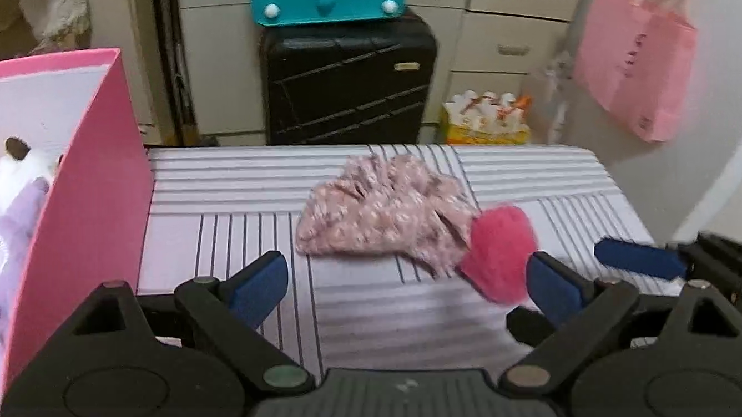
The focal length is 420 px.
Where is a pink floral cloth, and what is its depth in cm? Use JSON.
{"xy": [382, 206], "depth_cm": 21.3}
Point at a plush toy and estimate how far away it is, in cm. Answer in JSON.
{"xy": [503, 239], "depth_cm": 23.3}
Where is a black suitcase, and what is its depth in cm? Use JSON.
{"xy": [339, 81], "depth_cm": 77.4}
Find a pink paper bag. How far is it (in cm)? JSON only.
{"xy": [638, 49], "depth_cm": 76.0}
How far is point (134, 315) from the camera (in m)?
0.07
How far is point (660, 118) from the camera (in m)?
0.71
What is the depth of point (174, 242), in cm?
22.9
